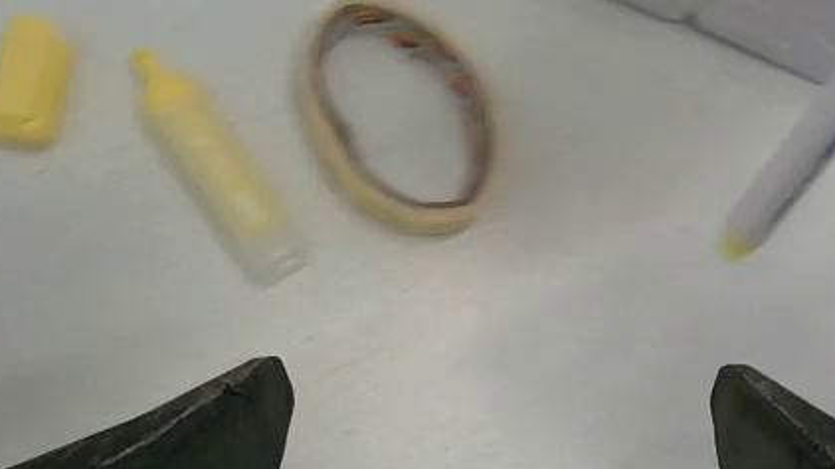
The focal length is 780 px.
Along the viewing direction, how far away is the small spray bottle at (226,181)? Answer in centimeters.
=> The camera is 29 cm from the small spray bottle at (226,181).
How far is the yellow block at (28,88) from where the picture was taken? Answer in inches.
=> That's 11 in.
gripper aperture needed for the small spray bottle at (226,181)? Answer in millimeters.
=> Probably around 25 mm.
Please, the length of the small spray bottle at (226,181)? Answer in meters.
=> Around 0.10 m long.
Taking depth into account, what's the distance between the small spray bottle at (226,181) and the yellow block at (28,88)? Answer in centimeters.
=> Just about 7 cm.
